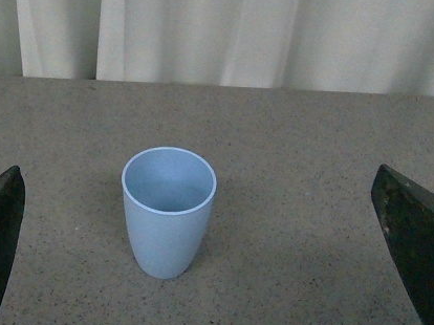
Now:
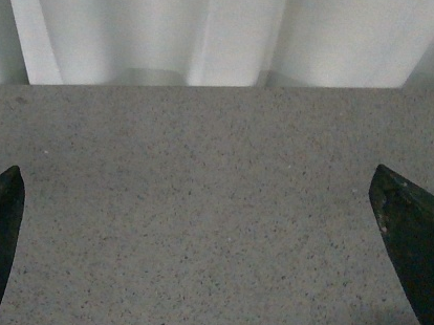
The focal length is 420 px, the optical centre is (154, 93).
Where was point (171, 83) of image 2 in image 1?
[209, 82]
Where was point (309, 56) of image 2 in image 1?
[314, 63]
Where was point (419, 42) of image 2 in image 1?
[394, 55]
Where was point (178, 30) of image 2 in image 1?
[218, 36]
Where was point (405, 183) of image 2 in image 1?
on the gripper
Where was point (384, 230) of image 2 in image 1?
on the gripper
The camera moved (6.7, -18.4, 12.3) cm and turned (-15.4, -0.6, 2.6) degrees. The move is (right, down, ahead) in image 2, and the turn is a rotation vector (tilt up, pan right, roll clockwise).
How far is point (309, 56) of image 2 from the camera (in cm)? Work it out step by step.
Match in image 1: (314, 63)
Lens distortion: small
Corrected for the turn = (314, 63) rotated by (15.4, 0.6, -2.6) degrees = (325, -64)
Disparity in y = -64 - 56 = -120 px
Pixels from centre = -64 - 93 = -157 px
Depth = (focal length × move down - pixels from centre × move ahead) / disparity = (420 × (-18.4) - (-157) × 12.3) / (-120) = (-7728 - (-1931.1)) / (-120) = -5796.9 / (-120) = 48.3 cm
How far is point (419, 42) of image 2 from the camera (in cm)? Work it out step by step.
Match in image 1: (394, 55)
Lens distortion: small
Corrected for the turn = (394, 55) rotated by (15.4, 0.6, -2.6) degrees = (412, -77)
Disparity in y = -77 - 42 = -119 px
Pixels from centre = -77 - 93 = -170 px
Depth = (focal length × move down - pixels from centre × move ahead) / disparity = (420 × (-18.4) - (-170) × 12.3) / (-119) = (-7728 - (-2091)) / (-119) = -5637 / (-119) = 47.4 cm
